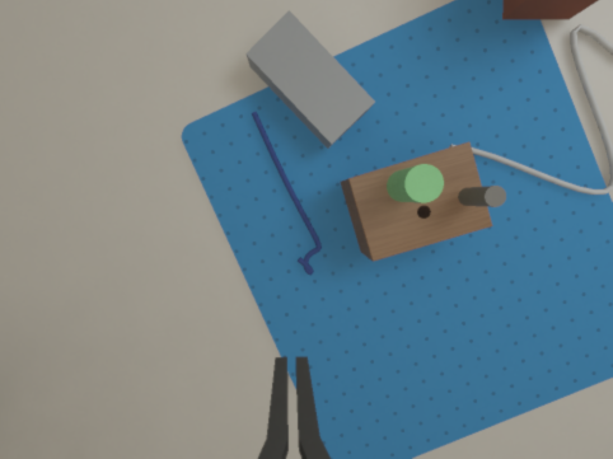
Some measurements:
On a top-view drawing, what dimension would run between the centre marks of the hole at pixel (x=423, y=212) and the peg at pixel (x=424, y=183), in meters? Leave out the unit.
0.025

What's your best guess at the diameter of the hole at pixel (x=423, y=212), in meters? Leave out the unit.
0.010

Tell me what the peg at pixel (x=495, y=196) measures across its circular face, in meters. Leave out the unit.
0.014

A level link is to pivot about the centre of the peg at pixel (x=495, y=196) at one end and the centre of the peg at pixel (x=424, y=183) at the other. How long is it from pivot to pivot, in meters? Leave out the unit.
0.049

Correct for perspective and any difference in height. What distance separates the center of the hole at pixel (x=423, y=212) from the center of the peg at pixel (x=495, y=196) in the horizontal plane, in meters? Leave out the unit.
0.034

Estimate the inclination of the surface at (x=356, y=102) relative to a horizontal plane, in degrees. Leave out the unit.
0

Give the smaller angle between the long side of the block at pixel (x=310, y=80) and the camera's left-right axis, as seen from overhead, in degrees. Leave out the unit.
46

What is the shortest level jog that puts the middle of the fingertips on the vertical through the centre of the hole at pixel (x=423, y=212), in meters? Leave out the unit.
0.112

